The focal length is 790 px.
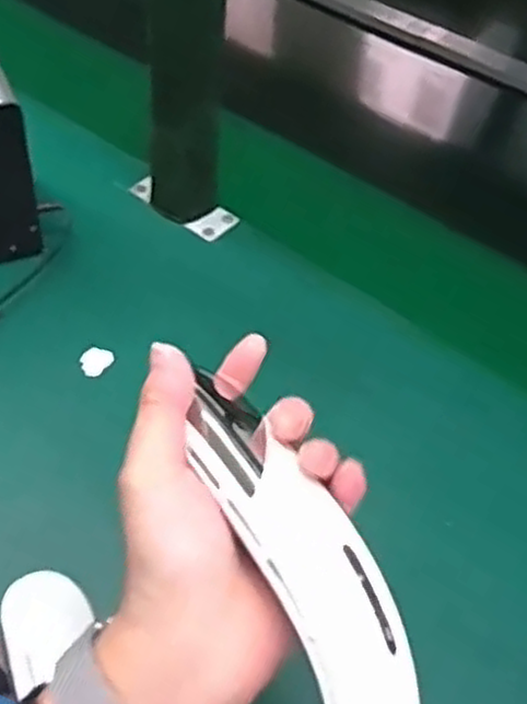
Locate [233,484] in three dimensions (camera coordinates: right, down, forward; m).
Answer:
(-0.012, 0.052, 0.311)

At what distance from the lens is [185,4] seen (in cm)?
57.7

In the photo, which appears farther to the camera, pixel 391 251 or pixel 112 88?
pixel 112 88

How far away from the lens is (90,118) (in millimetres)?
1266

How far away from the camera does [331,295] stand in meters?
0.875

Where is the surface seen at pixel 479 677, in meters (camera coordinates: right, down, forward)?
(0.197, 0.297, 0.738)

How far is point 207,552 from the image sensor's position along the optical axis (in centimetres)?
29.8

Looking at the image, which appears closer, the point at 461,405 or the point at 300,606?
the point at 300,606

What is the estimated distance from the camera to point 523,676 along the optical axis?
2.339 ft

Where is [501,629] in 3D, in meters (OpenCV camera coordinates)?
(0.218, 0.255, 0.744)

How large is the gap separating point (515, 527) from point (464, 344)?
18.9 centimetres

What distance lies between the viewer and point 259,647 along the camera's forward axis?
29.9 cm

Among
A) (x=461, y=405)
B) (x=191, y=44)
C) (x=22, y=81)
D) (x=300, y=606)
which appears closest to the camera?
(x=300, y=606)

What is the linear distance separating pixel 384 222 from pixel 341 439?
9.41 inches

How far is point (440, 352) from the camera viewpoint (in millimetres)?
843

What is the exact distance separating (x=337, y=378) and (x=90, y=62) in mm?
696

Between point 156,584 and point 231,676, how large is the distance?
4.4cm

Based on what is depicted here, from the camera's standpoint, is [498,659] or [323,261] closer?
[498,659]

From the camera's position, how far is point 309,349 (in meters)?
0.885

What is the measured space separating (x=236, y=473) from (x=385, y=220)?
1.971 ft

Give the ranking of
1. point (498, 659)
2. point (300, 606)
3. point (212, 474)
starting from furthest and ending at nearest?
point (498, 659) > point (212, 474) > point (300, 606)

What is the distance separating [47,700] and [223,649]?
0.236 ft

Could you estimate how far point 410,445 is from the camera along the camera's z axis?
33.24 inches
